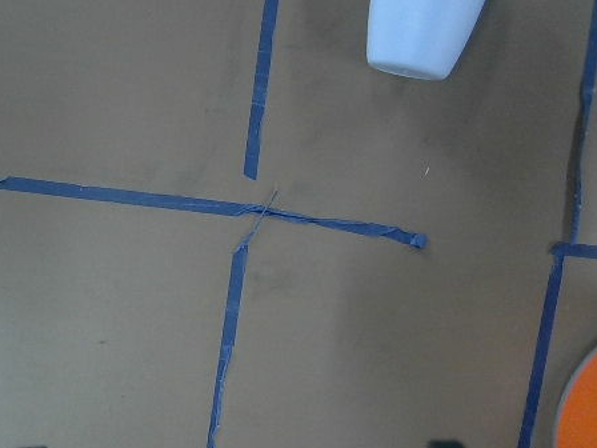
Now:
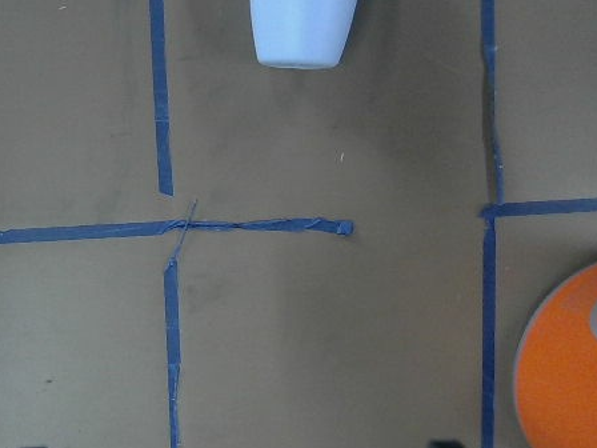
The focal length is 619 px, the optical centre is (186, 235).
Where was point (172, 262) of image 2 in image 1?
[243, 245]
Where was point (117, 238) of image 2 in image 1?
[194, 212]
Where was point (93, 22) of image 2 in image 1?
out of view
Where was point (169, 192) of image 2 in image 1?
[253, 176]
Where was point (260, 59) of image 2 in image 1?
[370, 59]
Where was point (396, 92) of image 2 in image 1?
[491, 116]
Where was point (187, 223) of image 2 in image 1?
[265, 209]
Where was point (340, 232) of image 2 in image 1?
[413, 244]
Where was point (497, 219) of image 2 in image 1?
[567, 258]
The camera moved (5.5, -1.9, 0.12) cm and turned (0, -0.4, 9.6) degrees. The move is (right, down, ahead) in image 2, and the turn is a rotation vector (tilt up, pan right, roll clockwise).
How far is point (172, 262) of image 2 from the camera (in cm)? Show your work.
In image 1: (243, 245)
Lens distortion: small
Corrected for the turn = (243, 245) rotated by (0, 0.4, -9.6) degrees = (248, 235)
Disparity in x = 248 − 172 = 76 px
Pixels from centre = 248 − 186 = 62 px
Depth = (focal length × move right − pixels from centre × move ahead) ÷ disparity = (619 × 5.5 − 62 × 0.12) ÷ 76 = (3404.5 − 7.44) ÷ 76 = 3397.06 ÷ 76 = 44.7 cm
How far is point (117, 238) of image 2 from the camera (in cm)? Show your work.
In image 1: (194, 212)
Lens distortion: small
Corrected for the turn = (194, 212) rotated by (0, 0.4, -9.6) degrees = (194, 211)
Disparity in x = 194 − 117 = 77 px
Pixels from centre = 194 − 186 = 8 px
Depth = (focal length × move right − pixels from centre × move ahead) ÷ disparity = (619 × 5.5 − 8 × 0.12) ÷ 77 = (3404.5 − 0.96) ÷ 77 = 3403.54 ÷ 77 = 44.2 cm
